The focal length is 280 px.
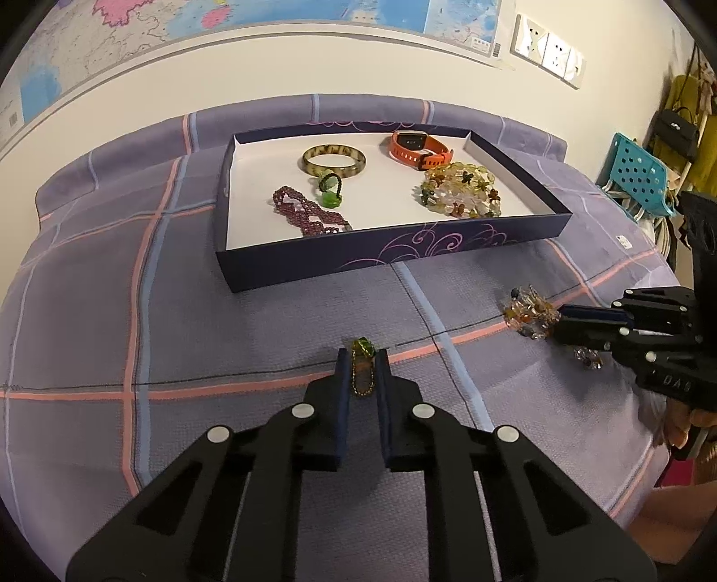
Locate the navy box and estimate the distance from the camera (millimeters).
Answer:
(385, 258), 167 millimeters

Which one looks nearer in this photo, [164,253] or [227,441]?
[227,441]

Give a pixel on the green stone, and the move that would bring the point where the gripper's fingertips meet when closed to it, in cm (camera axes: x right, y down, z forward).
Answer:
(362,358), offset (0.1, -0.2, -0.3)

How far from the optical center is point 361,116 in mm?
324

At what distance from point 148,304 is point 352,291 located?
0.415 feet

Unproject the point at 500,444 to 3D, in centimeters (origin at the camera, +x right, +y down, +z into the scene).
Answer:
(3.9, 4.4, 6.1)

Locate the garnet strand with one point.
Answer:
(312,217)

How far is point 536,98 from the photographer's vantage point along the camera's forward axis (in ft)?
1.209

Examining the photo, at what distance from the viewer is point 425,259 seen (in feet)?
0.590

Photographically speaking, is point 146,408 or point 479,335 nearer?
point 146,408

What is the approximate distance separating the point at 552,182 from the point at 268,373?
0.431m

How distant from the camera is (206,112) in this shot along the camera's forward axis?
0.841 feet

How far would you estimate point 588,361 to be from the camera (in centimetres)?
13.6

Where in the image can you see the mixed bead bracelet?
(530,311)

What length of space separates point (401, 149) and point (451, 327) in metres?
0.197

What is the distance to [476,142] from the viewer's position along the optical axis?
0.302 meters

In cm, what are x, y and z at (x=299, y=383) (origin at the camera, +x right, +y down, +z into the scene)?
(-2.8, 4.3, 11.9)

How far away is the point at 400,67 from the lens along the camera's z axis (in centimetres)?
29.8

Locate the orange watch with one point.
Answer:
[418, 150]

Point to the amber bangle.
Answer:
[334,162]

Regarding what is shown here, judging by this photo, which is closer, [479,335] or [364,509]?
[364,509]

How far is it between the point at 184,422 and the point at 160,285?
0.089 metres

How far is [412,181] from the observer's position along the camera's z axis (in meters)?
0.242
